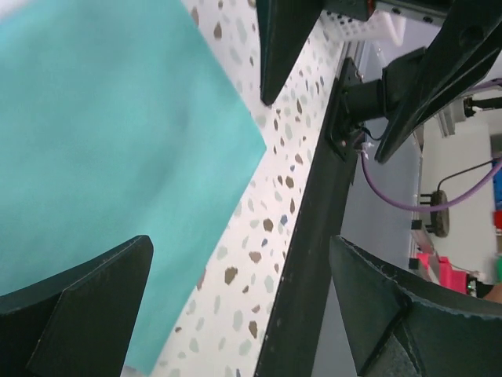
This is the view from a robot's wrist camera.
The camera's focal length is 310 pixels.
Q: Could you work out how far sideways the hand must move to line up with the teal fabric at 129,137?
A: 3.3 inches to the left.
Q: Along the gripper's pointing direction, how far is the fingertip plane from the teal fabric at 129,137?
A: 3.9 inches.
